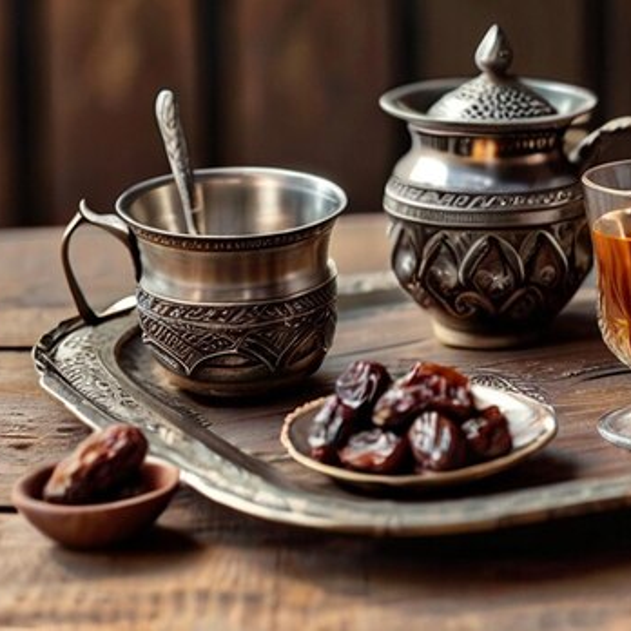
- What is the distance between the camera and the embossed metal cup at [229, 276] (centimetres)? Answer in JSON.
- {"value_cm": 110.4}
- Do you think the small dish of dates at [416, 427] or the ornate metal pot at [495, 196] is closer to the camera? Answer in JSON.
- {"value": "small dish of dates"}
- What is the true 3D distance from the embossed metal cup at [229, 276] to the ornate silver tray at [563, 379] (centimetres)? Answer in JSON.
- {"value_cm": 15.6}
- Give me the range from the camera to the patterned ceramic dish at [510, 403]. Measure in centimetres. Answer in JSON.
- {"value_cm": 106.5}
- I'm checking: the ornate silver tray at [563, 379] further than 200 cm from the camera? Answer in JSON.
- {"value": false}
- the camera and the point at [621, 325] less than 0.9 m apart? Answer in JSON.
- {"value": false}
